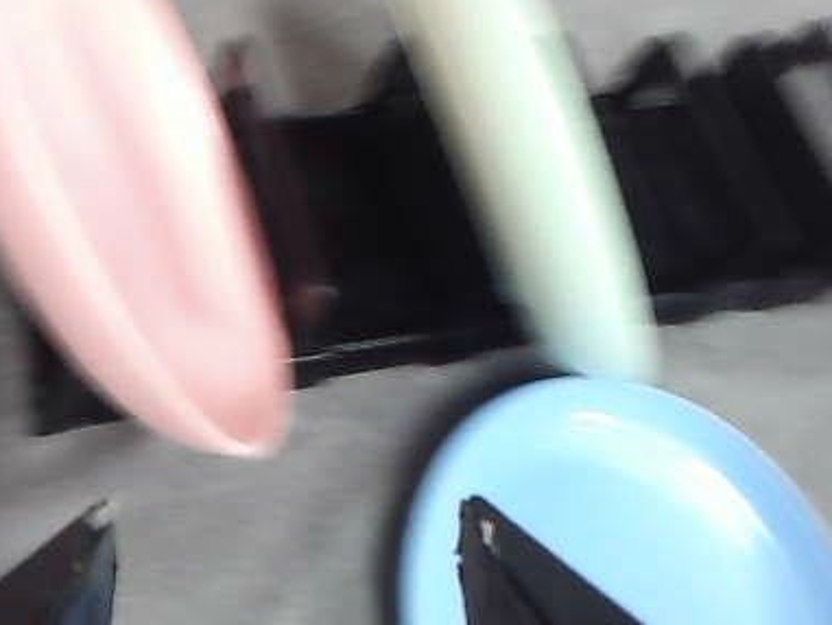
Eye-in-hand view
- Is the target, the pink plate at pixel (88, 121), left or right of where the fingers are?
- Left
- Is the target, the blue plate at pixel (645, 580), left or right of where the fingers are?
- Right
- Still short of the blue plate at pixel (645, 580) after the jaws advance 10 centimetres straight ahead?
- Yes
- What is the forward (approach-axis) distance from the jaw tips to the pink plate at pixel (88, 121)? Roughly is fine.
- 19 centimetres
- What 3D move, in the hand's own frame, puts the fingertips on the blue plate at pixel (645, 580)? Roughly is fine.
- 14 centimetres to the right, 18 centimetres down and 23 centimetres forward
